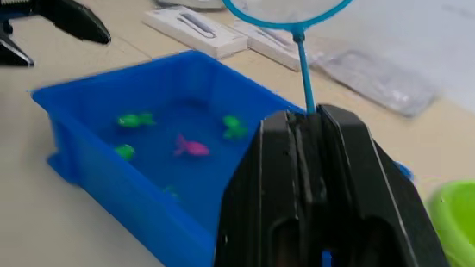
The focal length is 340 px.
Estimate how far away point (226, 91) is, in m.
0.425
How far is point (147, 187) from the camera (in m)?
0.249
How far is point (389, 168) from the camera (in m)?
0.067
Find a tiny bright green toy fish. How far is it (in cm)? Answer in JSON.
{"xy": [131, 120], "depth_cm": 37.5}
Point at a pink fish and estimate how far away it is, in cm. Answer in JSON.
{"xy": [194, 148], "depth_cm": 38.4}
